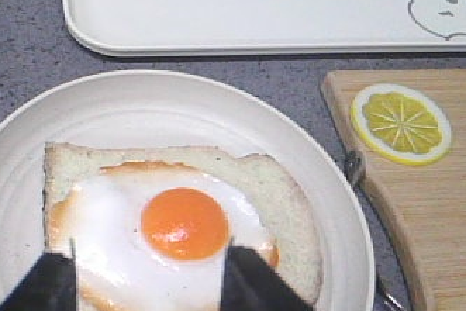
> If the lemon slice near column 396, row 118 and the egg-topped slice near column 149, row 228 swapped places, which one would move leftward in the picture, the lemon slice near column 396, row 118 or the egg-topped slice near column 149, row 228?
the lemon slice
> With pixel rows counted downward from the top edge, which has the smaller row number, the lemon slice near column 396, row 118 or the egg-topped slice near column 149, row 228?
the lemon slice
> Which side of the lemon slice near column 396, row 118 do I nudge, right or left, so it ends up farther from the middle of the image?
left
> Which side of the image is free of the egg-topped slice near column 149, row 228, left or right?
right
